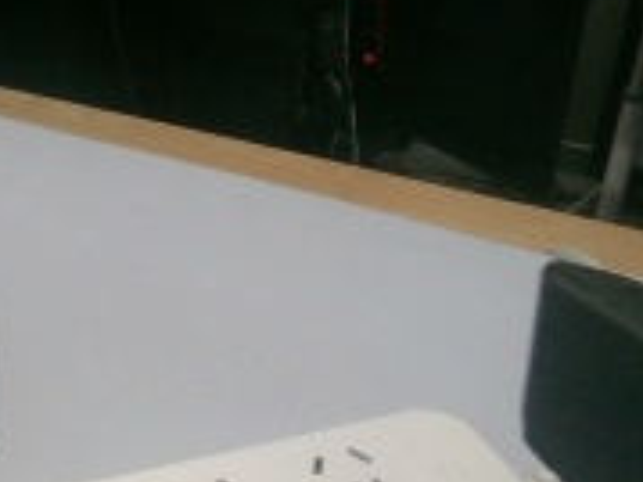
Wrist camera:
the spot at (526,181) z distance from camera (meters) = 1.98
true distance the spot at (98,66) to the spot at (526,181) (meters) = 1.04
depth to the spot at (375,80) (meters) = 2.24
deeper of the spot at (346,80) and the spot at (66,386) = spot at (346,80)
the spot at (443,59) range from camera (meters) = 2.08
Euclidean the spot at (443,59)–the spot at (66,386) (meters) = 1.89
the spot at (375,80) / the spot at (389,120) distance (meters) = 0.12
